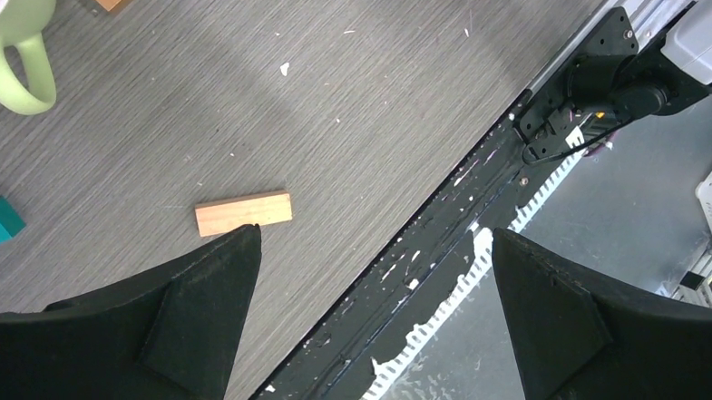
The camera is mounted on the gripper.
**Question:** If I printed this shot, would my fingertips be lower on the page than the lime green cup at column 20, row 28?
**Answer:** Yes.

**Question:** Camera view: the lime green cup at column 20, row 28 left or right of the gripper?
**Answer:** Hmm, left.

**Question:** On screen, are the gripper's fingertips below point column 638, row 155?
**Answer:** Yes.

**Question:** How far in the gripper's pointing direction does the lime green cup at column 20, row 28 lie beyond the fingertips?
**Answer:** Close to 10.5 centimeters.

